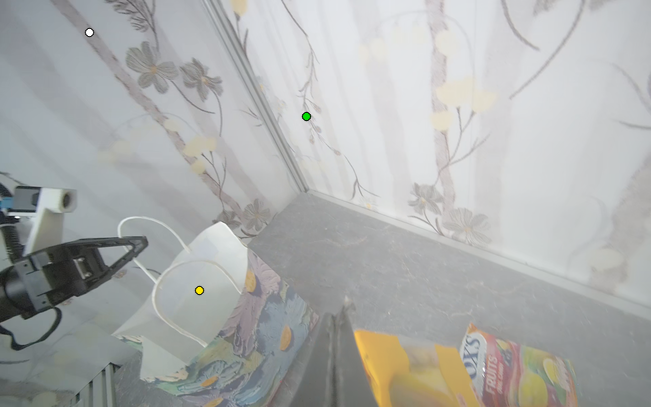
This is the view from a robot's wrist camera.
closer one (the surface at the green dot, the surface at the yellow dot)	The surface at the yellow dot.
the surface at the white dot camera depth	0.471m.
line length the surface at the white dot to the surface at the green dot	0.475m.
